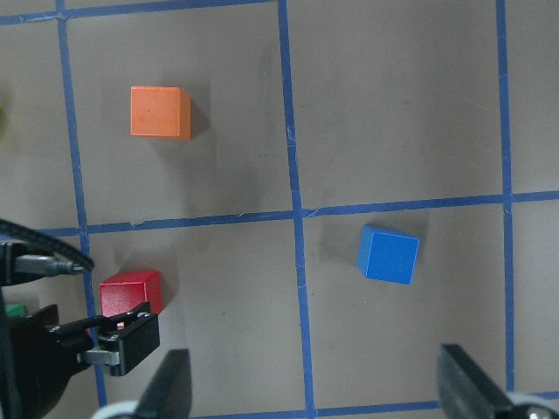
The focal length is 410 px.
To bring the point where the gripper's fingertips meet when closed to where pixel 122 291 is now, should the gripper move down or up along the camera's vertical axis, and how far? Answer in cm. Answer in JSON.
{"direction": "down", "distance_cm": 2.7}

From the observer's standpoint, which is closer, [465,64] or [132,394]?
[465,64]

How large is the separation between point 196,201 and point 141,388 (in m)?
0.233

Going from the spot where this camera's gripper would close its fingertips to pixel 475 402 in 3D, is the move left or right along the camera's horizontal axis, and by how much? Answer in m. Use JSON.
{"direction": "right", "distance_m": 0.044}

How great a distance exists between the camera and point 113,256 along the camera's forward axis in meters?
0.467

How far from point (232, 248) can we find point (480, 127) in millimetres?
308

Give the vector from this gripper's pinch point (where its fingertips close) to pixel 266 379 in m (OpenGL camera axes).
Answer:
(-0.029, -0.142, -0.318)

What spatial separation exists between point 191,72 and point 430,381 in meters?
0.447

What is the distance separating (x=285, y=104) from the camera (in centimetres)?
44.8

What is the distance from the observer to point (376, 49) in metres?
0.442

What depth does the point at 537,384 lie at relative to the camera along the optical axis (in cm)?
47.5

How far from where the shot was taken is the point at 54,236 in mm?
465

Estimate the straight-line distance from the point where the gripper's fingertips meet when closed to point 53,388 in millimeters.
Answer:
184

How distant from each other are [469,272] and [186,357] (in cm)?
40.7

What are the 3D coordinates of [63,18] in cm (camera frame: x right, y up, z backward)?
(-23.9, 20.9, -44.3)

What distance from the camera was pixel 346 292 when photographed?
467mm

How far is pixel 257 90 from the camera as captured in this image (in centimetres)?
44.7

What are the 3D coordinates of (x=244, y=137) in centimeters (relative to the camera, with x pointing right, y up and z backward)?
(-4.1, 8.0, -45.2)

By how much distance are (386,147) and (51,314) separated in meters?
0.366

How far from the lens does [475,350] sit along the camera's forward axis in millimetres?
472

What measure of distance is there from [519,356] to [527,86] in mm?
308

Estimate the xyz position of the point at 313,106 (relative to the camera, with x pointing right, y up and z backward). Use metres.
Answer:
(0.035, 0.114, -0.448)

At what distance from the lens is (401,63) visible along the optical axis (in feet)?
1.453
